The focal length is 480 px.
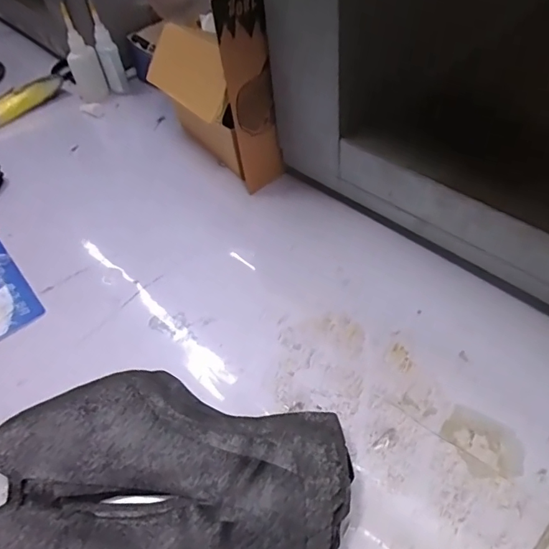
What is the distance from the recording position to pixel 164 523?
1.071 feet

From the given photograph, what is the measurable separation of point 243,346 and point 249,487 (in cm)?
13.5

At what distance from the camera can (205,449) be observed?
361 millimetres

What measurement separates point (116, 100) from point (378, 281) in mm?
558

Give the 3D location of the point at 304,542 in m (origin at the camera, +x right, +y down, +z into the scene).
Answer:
(0.020, 0.176, 0.315)

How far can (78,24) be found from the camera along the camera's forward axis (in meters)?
0.731

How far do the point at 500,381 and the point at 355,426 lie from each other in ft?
0.415

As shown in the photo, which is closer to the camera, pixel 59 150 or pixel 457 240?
pixel 457 240

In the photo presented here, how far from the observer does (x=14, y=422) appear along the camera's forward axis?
390 millimetres

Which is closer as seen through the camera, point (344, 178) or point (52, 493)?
point (52, 493)

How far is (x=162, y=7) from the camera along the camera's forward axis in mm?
770

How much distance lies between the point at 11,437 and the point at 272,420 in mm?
204

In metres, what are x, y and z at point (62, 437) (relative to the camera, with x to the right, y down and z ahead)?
(-0.165, 0.127, 0.378)

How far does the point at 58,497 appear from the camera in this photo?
34.9 cm

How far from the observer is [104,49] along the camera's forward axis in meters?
0.763

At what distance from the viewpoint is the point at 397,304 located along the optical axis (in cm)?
45.4

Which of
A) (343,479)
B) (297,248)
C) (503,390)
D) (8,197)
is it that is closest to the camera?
(343,479)

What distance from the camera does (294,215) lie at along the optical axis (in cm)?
56.0

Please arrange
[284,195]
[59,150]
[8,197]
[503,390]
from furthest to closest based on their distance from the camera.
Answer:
1. [59,150]
2. [8,197]
3. [284,195]
4. [503,390]

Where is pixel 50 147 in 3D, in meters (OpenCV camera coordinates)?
(-0.331, -0.187, 0.720)

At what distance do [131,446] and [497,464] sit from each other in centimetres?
27.3

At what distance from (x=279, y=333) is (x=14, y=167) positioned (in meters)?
0.485

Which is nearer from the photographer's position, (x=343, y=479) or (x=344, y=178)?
(x=343, y=479)
